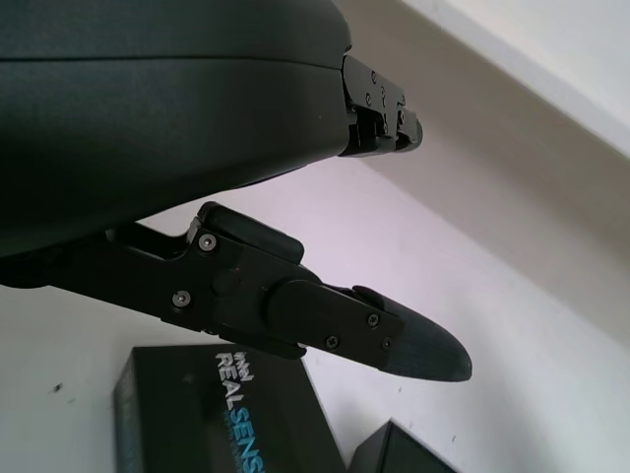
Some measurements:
**Question:** how far apart pixel (362, 385) and pixel (501, 93)
Use centimeters. Round it. Just the number.
**Answer:** 38

**Question:** Tell me how far into the scene pixel (501, 93) sits, measured from the camera. Use centimeters. Round it. Just the number.
**Answer:** 45

**Question:** the camera and pixel (577, 238) more than 40 cm apart? Answer yes or no.
**Answer:** Yes.

**Question:** Which lies at the greater depth: pixel (481, 168) or pixel (405, 444)?
**Answer:** pixel (481, 168)

**Question:** How far is it from pixel (405, 444) over to pixel (577, 238)? Use centimeters. Round it. Just the number.
**Answer:** 42

